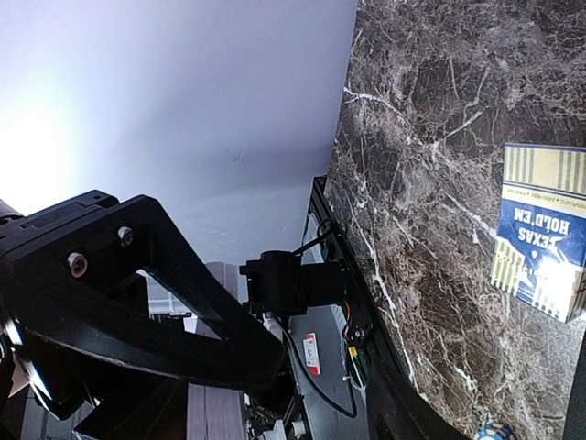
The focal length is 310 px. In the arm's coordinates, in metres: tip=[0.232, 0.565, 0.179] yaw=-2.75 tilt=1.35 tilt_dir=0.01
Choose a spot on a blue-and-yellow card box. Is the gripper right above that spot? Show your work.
Blue-and-yellow card box: pixel (540, 252)
Going straight down, the gripper lands at: (285, 379)
Gap right in the image ≈ -0.007 m, after correcting for the viewing angle (in raw pixels, the point is right of the landing spot)
Gap up in the image ≈ 0.030 m
Image right, in the arm's axes = (cos(yaw), sin(yaw)) = (cos(-2.75), sin(-2.75)) = (-0.924, -0.382)
Image up, in the arm's axes = (-sin(yaw), cos(yaw)) = (0.382, -0.924)
Move = gap right × image right + gap up × image up = -0.007 × (-0.924, -0.382) + 0.030 × (0.382, -0.924) = (0.018, -0.025) m
Goal = tip + move = (0.232, 0.565) + (0.018, -0.025) = (0.250, 0.540) m
Length of the move = √(0.018² + (-0.025)²) = 0.031 m
Lined up (within 0.02 m)? 0.031 ≥ 0.02, so no
